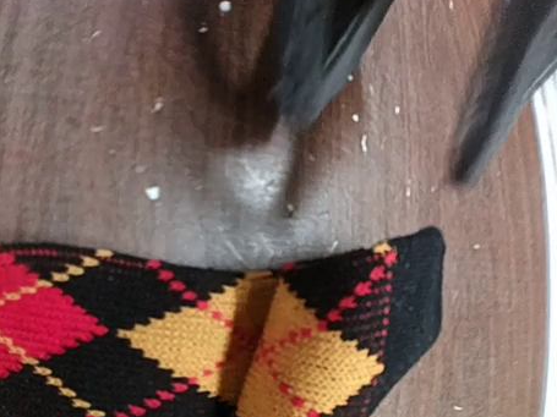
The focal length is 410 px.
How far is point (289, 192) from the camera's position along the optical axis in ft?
0.37

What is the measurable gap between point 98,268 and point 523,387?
190 millimetres

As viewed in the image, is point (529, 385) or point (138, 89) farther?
point (529, 385)

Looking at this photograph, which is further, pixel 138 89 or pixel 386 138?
pixel 386 138

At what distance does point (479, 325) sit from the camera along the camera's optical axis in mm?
147

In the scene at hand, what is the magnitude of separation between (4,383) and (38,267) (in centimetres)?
2.5

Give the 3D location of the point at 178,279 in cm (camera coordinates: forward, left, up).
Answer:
(8.5, 2.1, -1.5)

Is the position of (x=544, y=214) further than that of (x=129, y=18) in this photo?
Yes

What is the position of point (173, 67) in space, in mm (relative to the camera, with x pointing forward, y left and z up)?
(102, 27, 37)

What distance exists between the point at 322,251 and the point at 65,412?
3.07 inches

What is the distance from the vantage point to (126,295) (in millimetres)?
80

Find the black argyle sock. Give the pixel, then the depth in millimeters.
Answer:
(187, 362), 81 millimeters

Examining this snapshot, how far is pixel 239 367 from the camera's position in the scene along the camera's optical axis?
8.6cm

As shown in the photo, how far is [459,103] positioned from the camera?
0.537 ft

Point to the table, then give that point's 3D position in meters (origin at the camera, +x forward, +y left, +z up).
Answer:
[65, 93], at (0.087, 0.050, 0.028)

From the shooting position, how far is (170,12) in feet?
0.34

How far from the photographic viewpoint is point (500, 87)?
66mm

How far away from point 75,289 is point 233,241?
0.04 meters

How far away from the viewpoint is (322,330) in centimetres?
7.5
